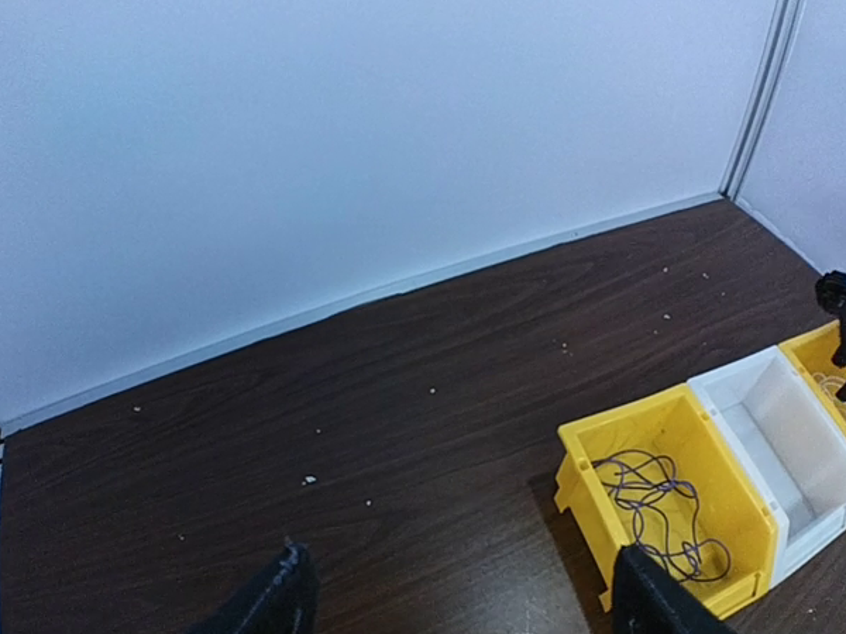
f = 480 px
**Question:** Which way must you shift to be aligned with the yellow bin at x=667, y=424: left or right?
A: left B: right
**Answer:** B: right

**Question:** What's the depth to the yellow bin at x=667, y=424?
A: 36.5 cm B: 18.6 cm
**Answer:** A: 36.5 cm

**Question:** how far is the white bin at x=805, y=468 away from the gripper tips
A: 58.7 cm B: 41.5 cm C: 83.1 cm
**Answer:** B: 41.5 cm

